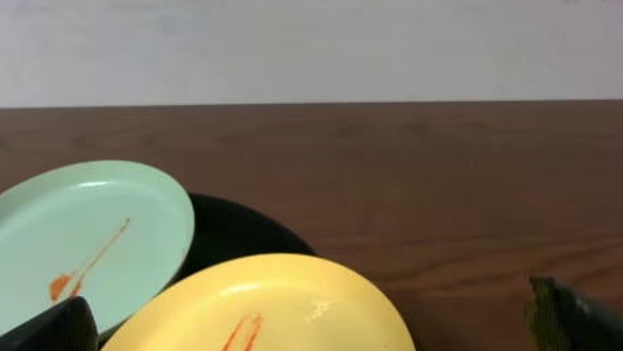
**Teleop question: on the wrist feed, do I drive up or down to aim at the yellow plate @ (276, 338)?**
Down.

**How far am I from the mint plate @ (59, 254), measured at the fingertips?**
308 mm.

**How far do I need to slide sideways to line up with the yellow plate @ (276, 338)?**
Left 15 mm.

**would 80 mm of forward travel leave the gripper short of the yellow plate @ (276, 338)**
Yes.

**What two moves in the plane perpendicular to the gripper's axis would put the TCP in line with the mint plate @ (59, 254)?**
Left 187 mm / down 133 mm.

